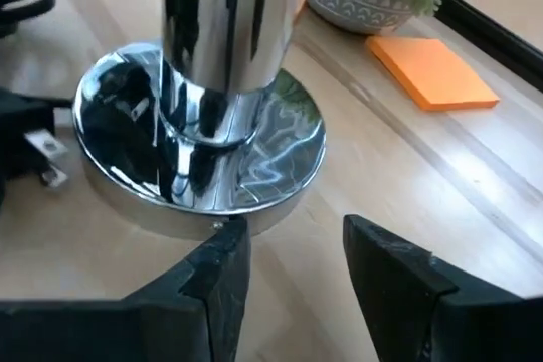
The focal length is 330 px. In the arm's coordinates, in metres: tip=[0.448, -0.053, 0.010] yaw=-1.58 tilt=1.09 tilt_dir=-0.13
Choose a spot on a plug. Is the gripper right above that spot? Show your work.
Plug: at (8, 151)
Going straight down, the gripper lands at: (288, 259)
Offset right in the picture ≈ -0.098 m
Offset up in the picture ≈ 0.019 m
Picture right, in the arm's axes = (cos(yaw), sin(yaw)) = (cos(-1.58), sin(-1.58)) = (-0.009, -1.000)
Picture up, in the arm's axes = (-sin(yaw), cos(yaw)) = (1.000, -0.009)
Move = offset right × picture right + offset up × picture up = -0.098 × (-0.009, -1.000) + 0.019 × (1.000, -0.009) = (0.020, 0.098) m
New position = tip + move = (0.448, -0.053) + (0.020, 0.098) = (0.468, 0.045) m
Length of the move = √(0.020² + 0.098²) = 0.100 m
Lined up (within 0.02 m)? 0.100 ≥ 0.02, so no
